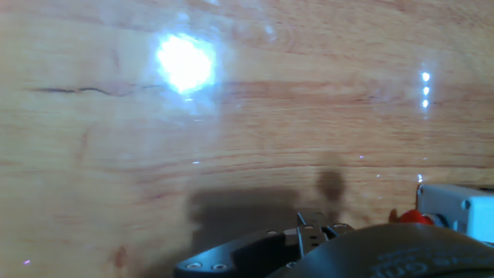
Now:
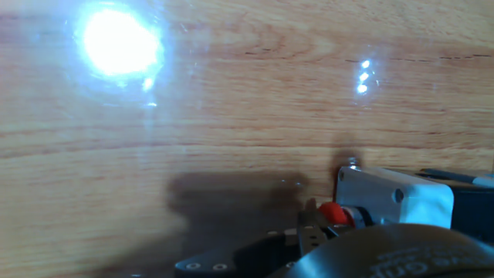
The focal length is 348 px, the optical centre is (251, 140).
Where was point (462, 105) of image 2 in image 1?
out of view
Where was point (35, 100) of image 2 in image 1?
[222, 137]
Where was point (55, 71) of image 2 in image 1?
[235, 117]
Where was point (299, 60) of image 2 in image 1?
[394, 104]
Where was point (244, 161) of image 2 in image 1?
[354, 177]
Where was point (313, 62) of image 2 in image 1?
[404, 105]
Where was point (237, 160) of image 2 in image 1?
[349, 176]
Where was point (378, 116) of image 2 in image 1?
[452, 143]
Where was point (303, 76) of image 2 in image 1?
[397, 115]
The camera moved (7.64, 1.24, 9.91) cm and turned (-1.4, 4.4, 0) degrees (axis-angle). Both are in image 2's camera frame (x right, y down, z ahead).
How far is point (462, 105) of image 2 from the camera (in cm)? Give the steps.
In image 1: out of view, so can't triangulate
Depth ~ 28.1 cm
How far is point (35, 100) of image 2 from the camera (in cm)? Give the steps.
In image 1: (222, 137)
Lens distortion: small
With the camera's turn undone = (222, 137) rotated by (1.4, -4.4, 0) degrees = (195, 128)
Shift in x = 195 - 35 = 160 px
Pixels from centre = 195 - 251 = -56 px
Depth = (focal length * move right - pixels from centre * move ahead) / shift = (348 * 7.64 - (-56) * 9.91) / 160 = (2658.72 - (-554.96)) / 160 = 3213.68 / 160 = 20.1 cm
